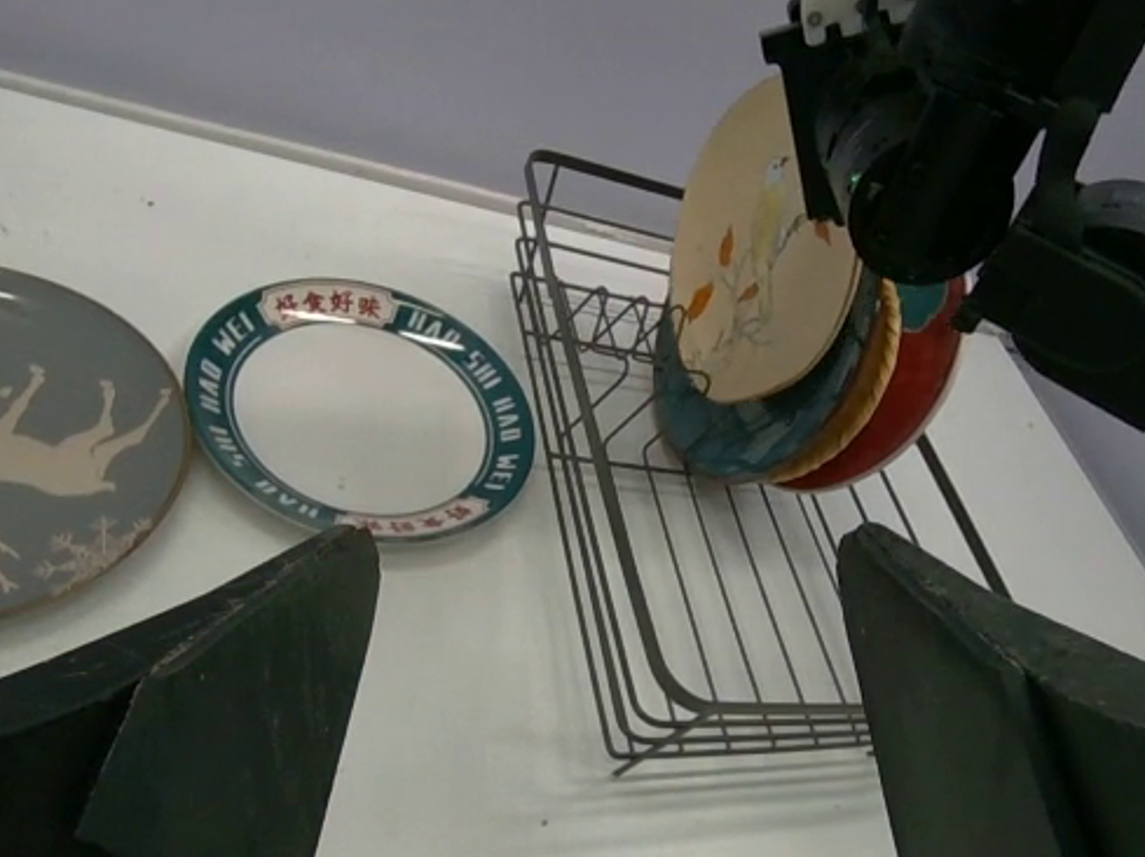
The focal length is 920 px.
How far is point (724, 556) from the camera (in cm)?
60.0
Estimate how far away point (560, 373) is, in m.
0.647
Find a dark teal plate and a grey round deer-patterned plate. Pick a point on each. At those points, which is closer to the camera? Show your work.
Dark teal plate: at (270, 310), depth ~ 54.5 cm
Grey round deer-patterned plate: at (36, 424), depth ~ 43.9 cm
Comparison: 43.9 < 54.5
Answer: grey round deer-patterned plate
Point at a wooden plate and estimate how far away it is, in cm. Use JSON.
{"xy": [764, 279], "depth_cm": 54.5}
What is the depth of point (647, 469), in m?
0.619
